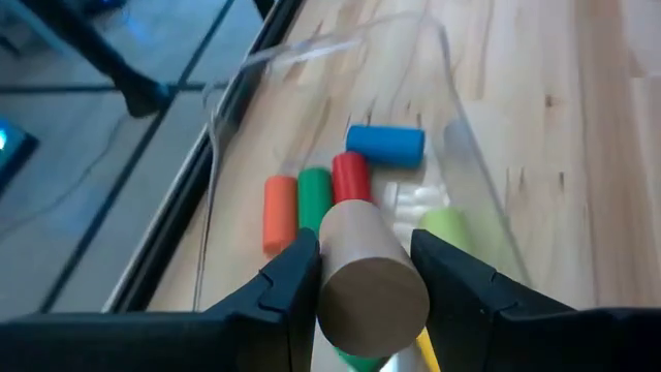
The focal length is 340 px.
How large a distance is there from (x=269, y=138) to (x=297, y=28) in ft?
0.60

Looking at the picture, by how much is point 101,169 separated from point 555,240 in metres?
2.14

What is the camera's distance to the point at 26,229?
1.73 meters

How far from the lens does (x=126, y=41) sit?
2513 mm

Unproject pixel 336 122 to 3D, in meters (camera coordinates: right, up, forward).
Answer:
(0.003, 0.068, 0.339)

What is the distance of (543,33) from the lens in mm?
323

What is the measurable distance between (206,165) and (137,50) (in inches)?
103.09

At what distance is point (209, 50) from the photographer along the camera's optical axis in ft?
7.01

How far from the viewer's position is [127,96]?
1.92 metres

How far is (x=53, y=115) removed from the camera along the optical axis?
2.25 metres

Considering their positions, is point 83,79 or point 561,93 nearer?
point 561,93

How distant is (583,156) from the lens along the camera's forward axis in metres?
0.25

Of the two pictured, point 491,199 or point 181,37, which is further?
point 181,37

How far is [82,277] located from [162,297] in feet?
5.10

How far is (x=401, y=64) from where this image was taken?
1.165ft

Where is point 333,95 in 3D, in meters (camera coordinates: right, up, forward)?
(-0.001, 0.101, 0.360)

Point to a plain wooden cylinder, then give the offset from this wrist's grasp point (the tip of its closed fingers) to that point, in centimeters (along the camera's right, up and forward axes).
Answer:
(364, 278), offset (-0.2, -0.3, -2.5)

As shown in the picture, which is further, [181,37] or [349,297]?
[181,37]
